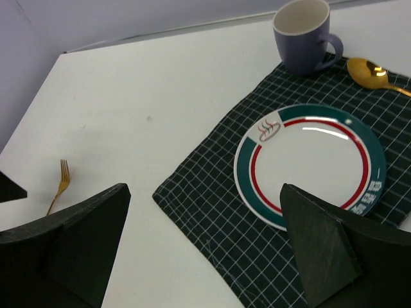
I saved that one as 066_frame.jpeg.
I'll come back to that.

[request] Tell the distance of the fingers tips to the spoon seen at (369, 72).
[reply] 375 millimeters
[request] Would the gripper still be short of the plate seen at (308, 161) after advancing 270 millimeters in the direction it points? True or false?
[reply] False
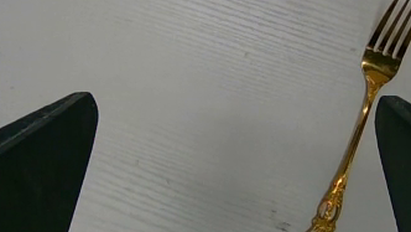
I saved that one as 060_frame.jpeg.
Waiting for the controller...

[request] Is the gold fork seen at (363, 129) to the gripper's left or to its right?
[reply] Right
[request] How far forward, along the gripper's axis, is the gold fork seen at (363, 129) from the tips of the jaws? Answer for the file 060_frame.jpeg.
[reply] 88 millimeters
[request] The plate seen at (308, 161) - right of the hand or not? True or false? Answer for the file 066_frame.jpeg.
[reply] True
